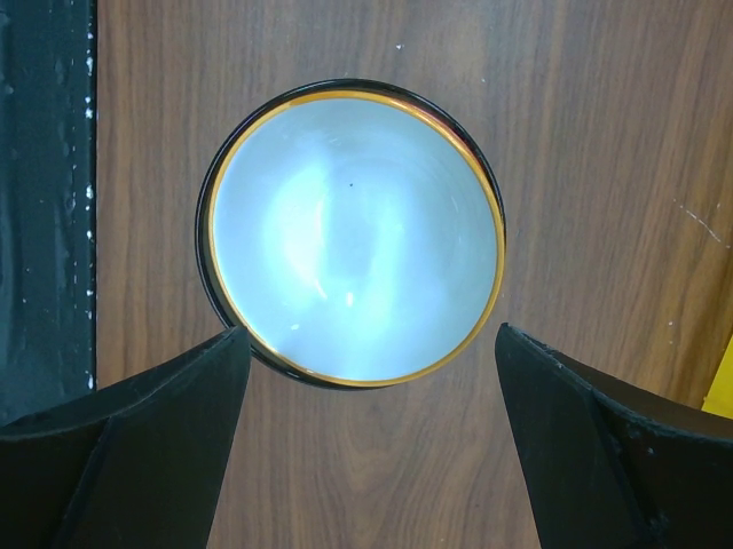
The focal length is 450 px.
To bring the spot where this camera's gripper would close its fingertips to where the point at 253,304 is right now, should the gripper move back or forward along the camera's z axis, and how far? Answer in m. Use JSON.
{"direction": "forward", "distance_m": 0.034}

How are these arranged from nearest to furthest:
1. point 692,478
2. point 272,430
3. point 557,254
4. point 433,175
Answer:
1. point 692,478
2. point 433,175
3. point 557,254
4. point 272,430

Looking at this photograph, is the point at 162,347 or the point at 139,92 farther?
the point at 162,347

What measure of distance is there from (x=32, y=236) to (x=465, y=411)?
26.9 centimetres

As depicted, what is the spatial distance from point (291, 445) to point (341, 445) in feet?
0.103

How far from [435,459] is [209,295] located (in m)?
0.176

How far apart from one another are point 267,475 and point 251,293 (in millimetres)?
157

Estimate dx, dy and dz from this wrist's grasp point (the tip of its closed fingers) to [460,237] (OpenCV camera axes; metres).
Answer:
(0.032, -0.034, 0.010)

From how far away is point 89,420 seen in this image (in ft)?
0.236

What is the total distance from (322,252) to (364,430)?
0.464ft

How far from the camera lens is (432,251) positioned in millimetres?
168

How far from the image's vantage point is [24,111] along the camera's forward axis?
0.235m

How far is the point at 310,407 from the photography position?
0.900ft

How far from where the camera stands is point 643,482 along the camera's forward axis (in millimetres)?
67

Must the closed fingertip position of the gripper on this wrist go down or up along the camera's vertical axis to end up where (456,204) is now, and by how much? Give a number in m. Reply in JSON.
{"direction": "up", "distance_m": 0.045}

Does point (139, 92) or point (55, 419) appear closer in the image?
point (55, 419)

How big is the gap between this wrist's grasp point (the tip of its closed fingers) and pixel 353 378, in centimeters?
4.0

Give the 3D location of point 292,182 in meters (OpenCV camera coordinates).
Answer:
(-0.032, -0.038, 0.172)

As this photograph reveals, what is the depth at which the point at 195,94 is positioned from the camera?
0.235 m

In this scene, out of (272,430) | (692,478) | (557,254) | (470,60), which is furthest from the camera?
(272,430)

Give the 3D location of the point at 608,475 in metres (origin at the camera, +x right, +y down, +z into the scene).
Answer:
(0.040, 0.033, 0.077)

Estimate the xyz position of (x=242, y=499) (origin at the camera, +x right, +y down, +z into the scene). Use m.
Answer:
(-0.086, 0.141, 0.289)

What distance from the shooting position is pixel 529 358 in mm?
116

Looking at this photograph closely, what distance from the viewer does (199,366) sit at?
0.107 metres

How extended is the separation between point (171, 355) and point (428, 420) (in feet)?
0.526

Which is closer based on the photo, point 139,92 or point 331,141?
point 331,141

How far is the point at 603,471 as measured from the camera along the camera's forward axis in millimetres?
78
